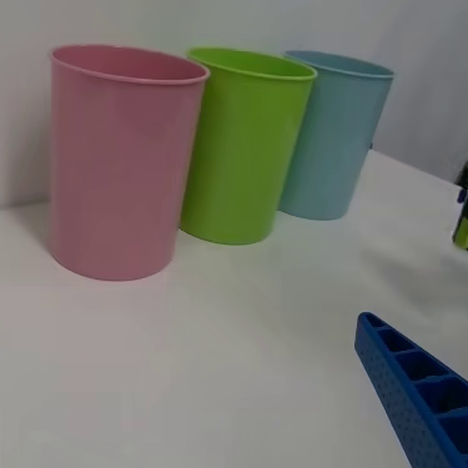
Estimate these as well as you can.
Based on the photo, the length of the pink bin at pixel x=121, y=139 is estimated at 10 inches.
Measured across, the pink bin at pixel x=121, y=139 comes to 5 inches.
